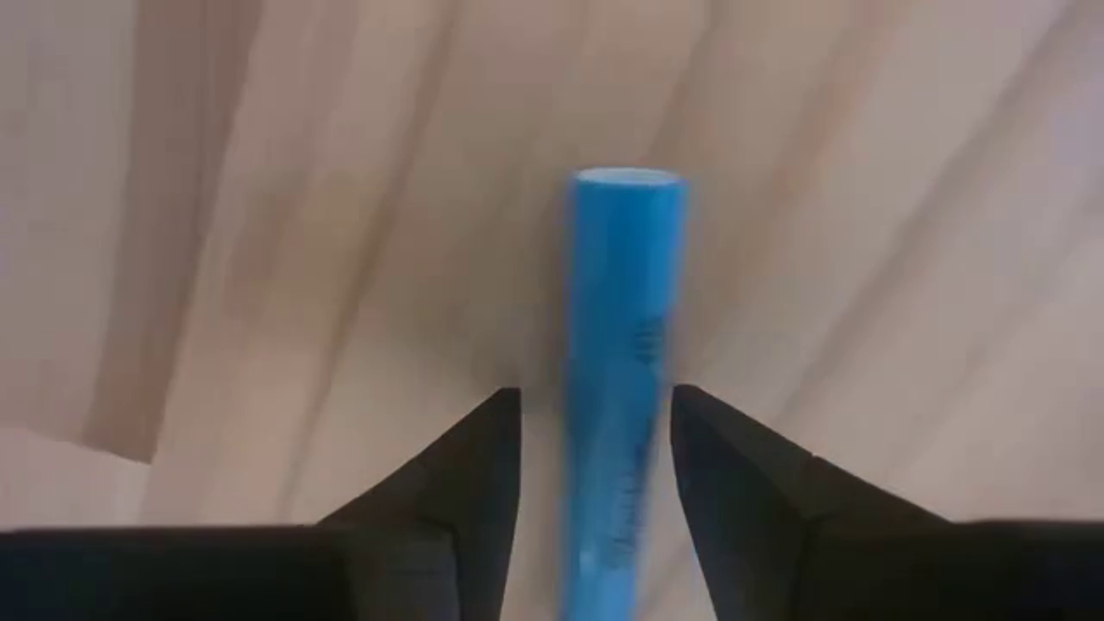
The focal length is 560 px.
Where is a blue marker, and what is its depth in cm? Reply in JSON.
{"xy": [627, 209], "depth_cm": 9.1}
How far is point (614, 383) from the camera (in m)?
0.10
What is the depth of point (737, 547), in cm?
7.8
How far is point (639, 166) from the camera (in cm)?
10.2
